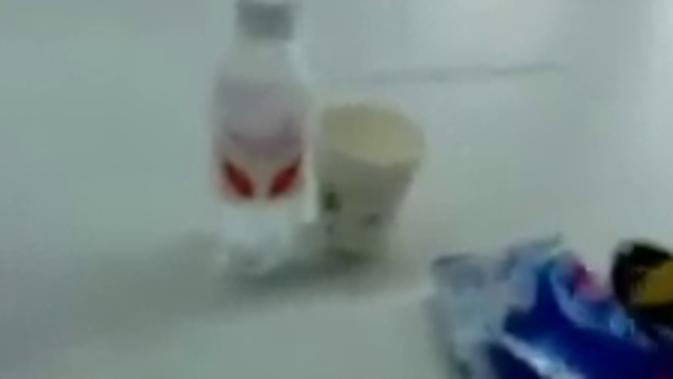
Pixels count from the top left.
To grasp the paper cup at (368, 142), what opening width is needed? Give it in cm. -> 5.5 centimeters
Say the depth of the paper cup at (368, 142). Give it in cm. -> 40.2 centimeters
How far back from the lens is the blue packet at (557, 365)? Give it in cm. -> 32.5 centimeters
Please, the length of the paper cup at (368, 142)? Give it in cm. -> 9.6 centimeters
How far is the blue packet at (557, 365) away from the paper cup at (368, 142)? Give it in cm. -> 17.8 centimeters
